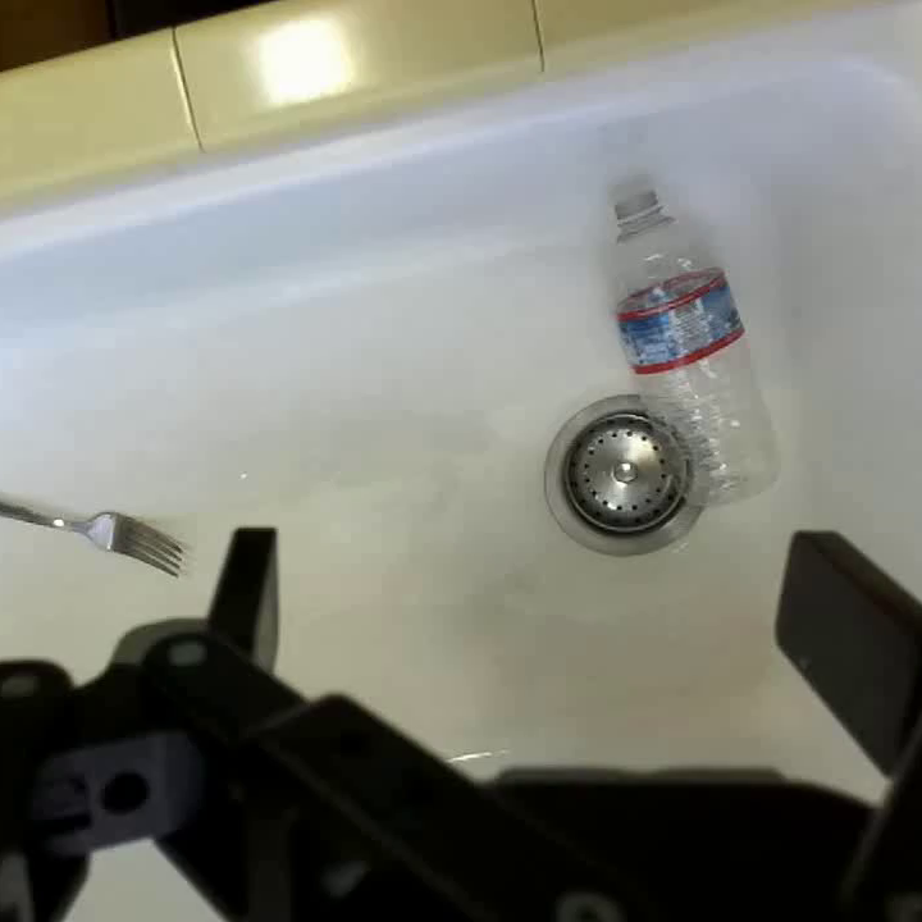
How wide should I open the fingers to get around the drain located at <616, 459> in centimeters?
I'd say 9.5 cm.
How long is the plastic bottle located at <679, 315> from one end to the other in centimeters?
Roughly 21.3 cm.
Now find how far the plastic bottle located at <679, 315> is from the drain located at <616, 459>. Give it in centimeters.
11.6 cm or so.
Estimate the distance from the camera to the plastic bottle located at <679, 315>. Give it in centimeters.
About 55.0 cm.
